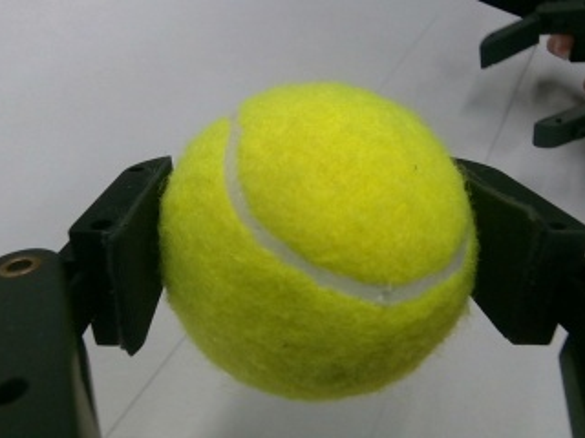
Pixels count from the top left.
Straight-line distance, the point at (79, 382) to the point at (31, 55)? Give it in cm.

30 cm

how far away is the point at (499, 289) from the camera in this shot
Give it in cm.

8 cm

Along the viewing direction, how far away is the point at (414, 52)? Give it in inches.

14 in

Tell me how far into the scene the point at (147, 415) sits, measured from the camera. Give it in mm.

161 mm

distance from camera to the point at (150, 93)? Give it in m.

0.26 m

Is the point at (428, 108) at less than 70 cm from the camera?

yes

